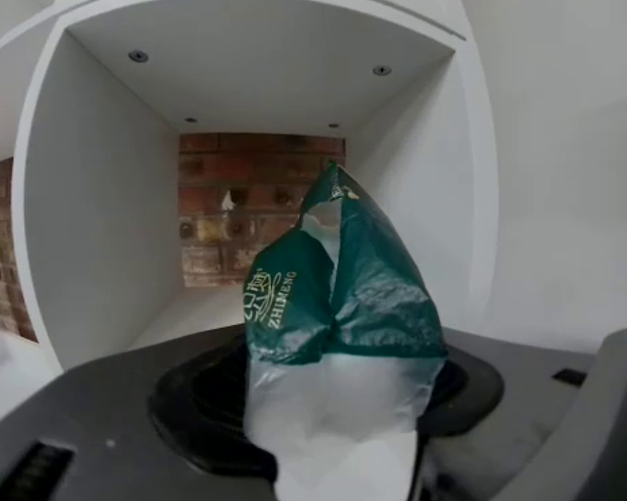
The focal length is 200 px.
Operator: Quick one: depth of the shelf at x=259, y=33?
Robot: 0.082 m
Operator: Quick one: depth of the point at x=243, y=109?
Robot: 0.191 m
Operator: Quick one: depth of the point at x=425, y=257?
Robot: 0.157 m
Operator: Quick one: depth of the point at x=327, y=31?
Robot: 0.082 m
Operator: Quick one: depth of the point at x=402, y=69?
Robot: 0.113 m
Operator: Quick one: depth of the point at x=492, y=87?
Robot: 0.268 m
